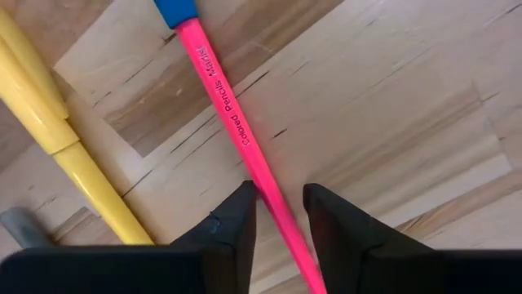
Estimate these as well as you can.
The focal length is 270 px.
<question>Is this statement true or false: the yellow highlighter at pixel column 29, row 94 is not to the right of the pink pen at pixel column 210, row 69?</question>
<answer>true</answer>
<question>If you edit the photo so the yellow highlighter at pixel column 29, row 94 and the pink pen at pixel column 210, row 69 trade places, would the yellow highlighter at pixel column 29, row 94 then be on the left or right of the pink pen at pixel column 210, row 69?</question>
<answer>right</answer>
